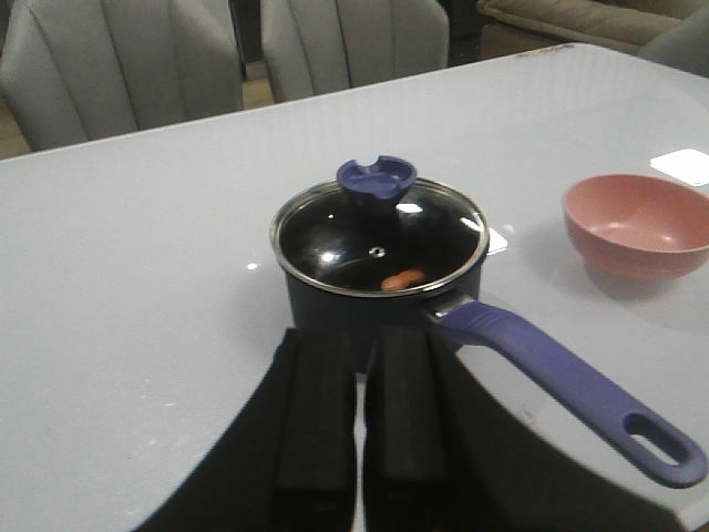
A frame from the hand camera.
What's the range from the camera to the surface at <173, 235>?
approximately 60.2 centimeters

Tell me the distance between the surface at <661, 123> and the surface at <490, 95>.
approximately 25.6 centimeters

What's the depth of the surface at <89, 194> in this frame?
approximately 68.9 centimeters

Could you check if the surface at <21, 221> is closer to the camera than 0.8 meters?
yes

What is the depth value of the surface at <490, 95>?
approximately 90.0 centimeters

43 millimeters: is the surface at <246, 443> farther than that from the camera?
yes

